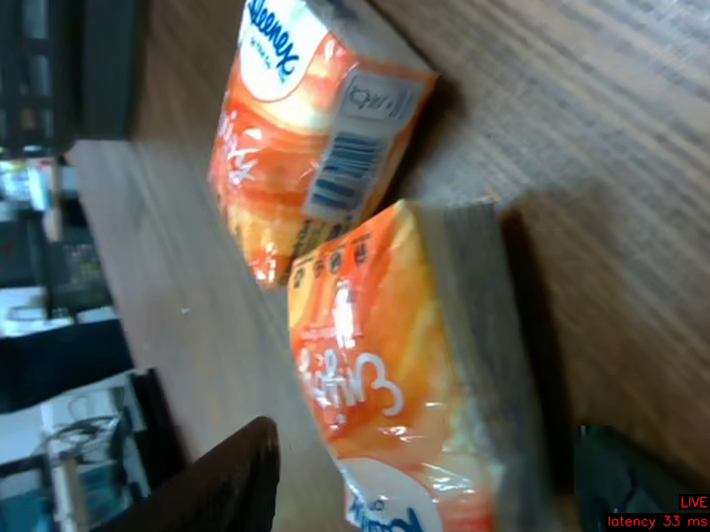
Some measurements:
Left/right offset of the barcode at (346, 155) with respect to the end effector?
left: 19 mm
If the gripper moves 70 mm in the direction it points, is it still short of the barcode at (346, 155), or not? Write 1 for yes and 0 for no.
0
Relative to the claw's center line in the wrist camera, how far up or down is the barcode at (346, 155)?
up: 47 mm
